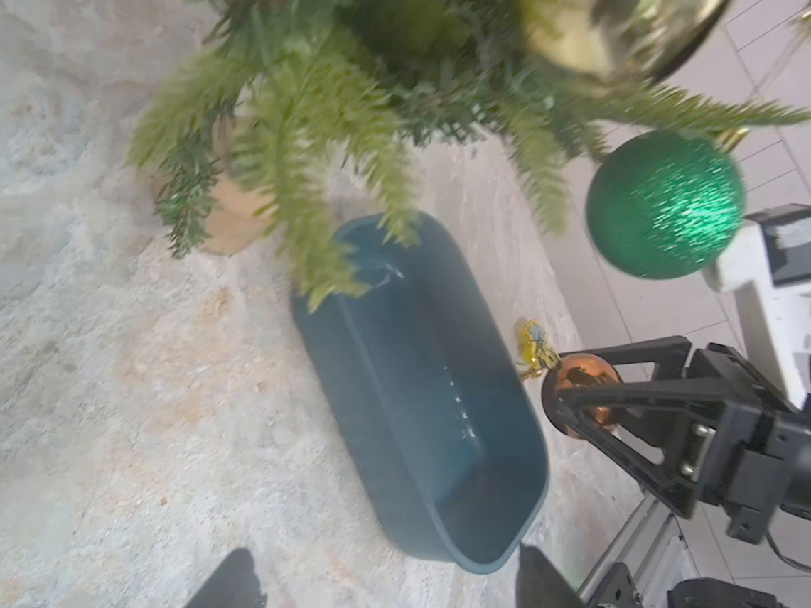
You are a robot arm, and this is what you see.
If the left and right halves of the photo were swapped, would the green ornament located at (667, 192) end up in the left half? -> yes
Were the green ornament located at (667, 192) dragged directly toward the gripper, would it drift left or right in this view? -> left
